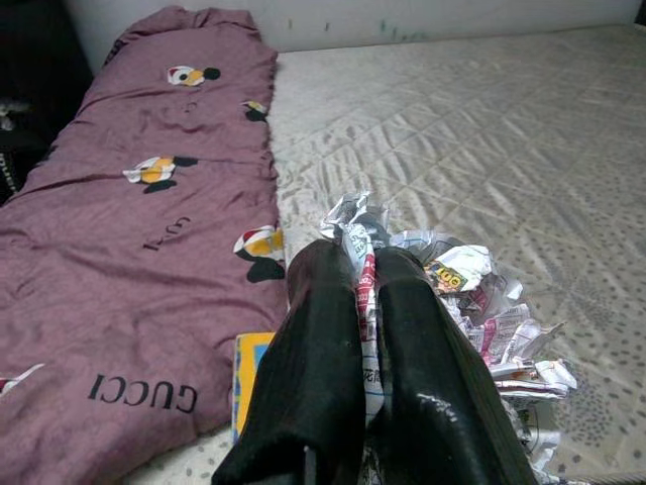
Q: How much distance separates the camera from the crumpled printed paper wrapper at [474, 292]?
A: Roughly 0.10m.
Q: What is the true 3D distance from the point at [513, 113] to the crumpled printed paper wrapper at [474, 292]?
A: Straight line: 0.92m.
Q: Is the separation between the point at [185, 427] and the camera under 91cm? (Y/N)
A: Y
